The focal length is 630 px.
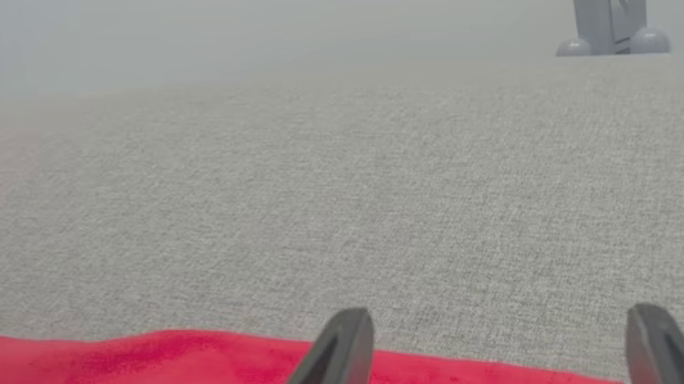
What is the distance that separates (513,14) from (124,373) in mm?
564

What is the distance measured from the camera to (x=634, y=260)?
7.55 inches

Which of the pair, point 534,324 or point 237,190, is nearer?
point 534,324

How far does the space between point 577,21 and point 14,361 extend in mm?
582

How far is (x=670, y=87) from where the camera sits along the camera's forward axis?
11.32 inches

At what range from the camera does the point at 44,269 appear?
315 mm

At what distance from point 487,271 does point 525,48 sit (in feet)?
1.712

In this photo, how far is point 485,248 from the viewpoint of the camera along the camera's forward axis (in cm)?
22.1

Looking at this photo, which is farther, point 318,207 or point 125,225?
point 125,225

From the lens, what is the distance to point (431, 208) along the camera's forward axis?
0.253 m

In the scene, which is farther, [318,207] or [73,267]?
[73,267]

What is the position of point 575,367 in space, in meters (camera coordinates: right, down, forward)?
(0.065, 0.049, 0.166)

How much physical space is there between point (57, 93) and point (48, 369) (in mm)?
928

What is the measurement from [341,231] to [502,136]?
87mm

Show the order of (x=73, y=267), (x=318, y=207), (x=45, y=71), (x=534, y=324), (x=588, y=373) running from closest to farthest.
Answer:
(x=588, y=373) < (x=534, y=324) < (x=318, y=207) < (x=73, y=267) < (x=45, y=71)

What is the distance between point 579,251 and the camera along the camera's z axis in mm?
204

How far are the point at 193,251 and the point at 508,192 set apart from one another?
0.437ft

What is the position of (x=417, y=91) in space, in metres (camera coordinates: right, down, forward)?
(0.042, -0.056, 0.363)

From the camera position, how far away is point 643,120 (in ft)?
0.867

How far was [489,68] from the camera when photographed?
0.369 m

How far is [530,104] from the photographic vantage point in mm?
307

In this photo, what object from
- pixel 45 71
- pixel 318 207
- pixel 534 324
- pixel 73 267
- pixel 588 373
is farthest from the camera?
pixel 45 71

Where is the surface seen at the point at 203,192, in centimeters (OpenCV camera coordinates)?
(-6.3, 0.1, 32.6)
